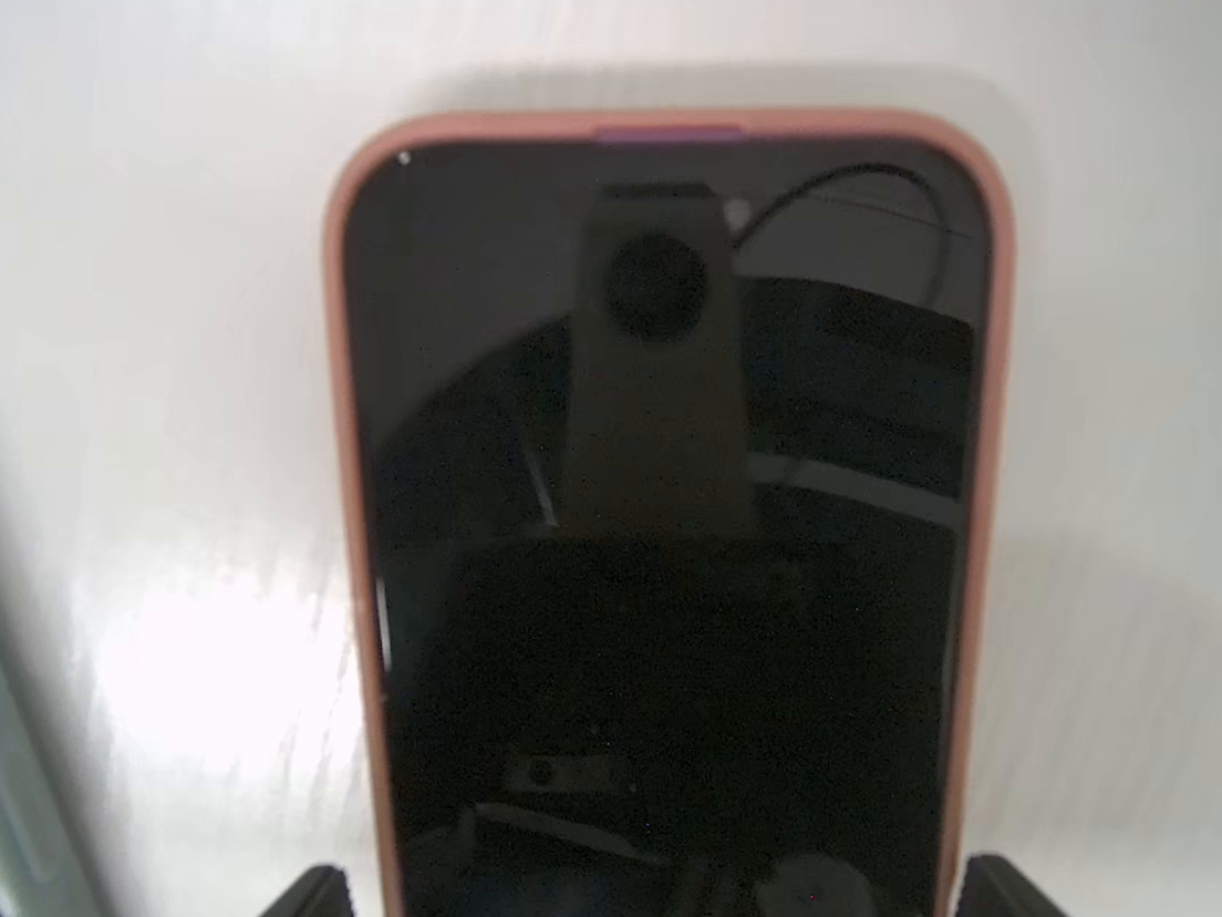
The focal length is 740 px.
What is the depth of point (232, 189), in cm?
8.9
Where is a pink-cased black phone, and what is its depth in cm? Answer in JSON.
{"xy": [668, 519], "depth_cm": 8.8}
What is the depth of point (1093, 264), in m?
0.095
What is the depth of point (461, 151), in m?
0.079
